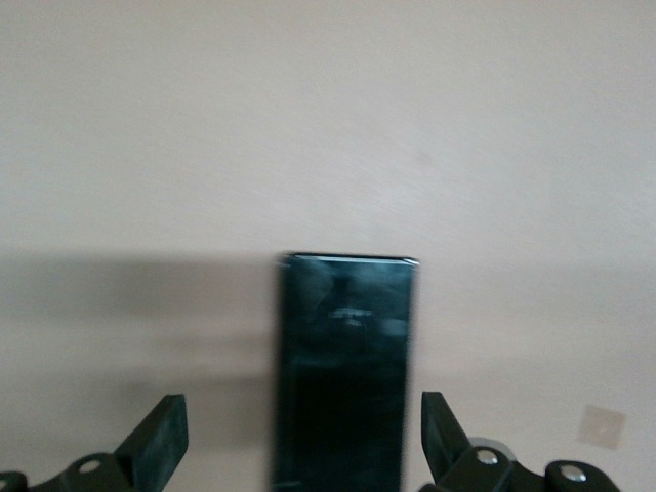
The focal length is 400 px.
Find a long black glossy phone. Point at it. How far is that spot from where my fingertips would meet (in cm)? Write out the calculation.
Where the fingertips would meet: at (306, 400), depth ≈ 16.4 cm
Long black glossy phone: at (344, 304), depth ≈ 22.0 cm
Ahead = object depth - fingertip depth = 22.0 - 16.4 = 5.6 cm
Right of the fingertips ≈ 1.8 cm
Down from the fingertips ≈ -3.2 cm
Total distance = √(ahead² + right² + down²) = √(5.6² + 1.8² + (-3.2)²) = 6.7 cm
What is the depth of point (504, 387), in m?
0.242
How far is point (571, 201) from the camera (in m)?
0.244
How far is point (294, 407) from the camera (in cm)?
21.8
